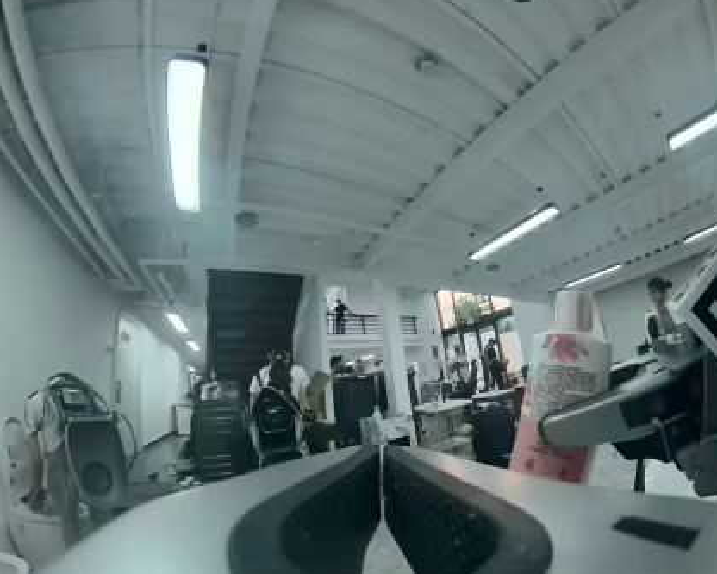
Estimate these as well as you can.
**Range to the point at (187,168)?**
Close to 1.462 metres.

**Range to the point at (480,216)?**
Close to 2.914 metres.

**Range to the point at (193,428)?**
Close to 2.266 metres.

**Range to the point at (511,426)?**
Close to 2.243 metres.

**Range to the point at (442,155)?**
Close to 2.091 metres.

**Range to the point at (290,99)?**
Close to 1.538 metres.

